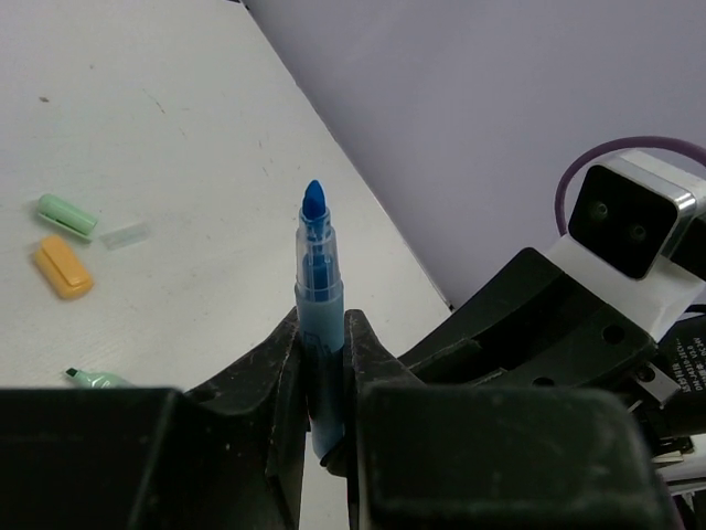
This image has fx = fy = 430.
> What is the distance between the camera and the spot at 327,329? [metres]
About 0.103 metres from the camera.
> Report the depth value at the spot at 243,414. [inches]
That's 2.4 inches.
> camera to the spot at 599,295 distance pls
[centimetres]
18.4 centimetres.
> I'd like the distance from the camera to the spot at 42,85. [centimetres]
Roughly 37.8 centimetres from the viewpoint.
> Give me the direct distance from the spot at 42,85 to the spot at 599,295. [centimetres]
About 45.7 centimetres.
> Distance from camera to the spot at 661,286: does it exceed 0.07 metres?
yes
